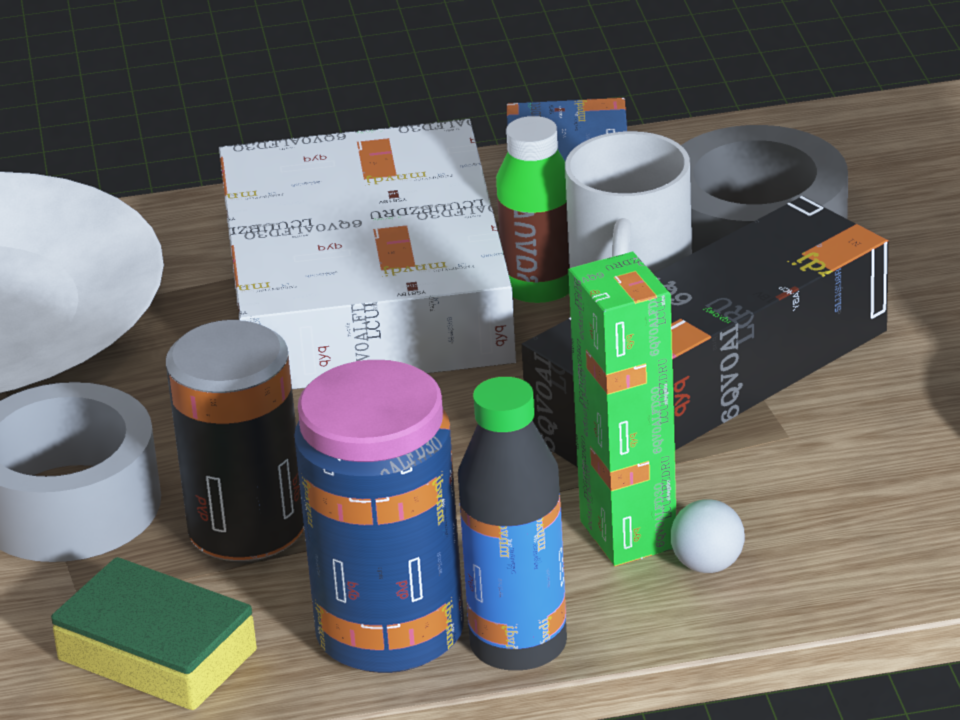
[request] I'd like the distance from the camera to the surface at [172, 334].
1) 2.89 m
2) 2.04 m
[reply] 2
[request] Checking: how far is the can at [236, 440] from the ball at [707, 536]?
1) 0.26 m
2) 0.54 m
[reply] 1
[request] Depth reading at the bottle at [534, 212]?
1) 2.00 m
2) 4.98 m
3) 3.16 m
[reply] 1
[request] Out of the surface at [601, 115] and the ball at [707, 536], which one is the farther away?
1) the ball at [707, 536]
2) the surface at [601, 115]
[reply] 2
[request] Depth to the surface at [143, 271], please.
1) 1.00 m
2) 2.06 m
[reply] 2
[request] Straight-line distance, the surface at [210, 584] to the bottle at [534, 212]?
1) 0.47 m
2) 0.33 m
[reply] 2
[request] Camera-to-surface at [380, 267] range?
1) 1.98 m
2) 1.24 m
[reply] 1
